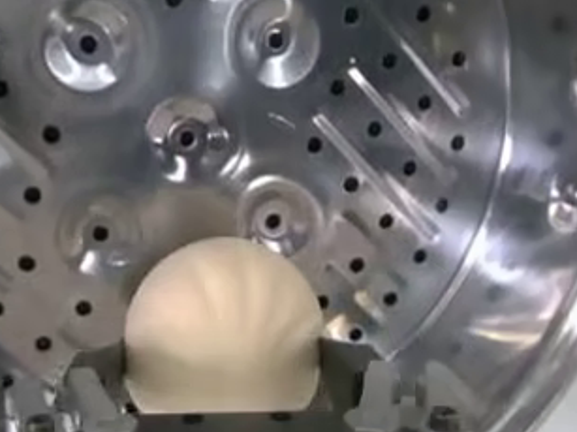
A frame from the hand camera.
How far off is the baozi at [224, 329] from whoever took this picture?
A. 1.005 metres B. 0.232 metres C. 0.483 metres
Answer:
B.
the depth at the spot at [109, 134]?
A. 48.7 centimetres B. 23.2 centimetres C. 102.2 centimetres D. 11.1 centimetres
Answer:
B.
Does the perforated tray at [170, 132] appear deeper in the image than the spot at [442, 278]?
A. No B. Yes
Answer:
A.
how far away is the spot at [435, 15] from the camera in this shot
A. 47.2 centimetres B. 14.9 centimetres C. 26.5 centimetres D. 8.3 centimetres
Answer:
C.
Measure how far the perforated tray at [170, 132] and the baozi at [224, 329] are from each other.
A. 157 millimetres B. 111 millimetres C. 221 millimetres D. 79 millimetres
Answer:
D.
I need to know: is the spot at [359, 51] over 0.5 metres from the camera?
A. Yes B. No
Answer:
B.
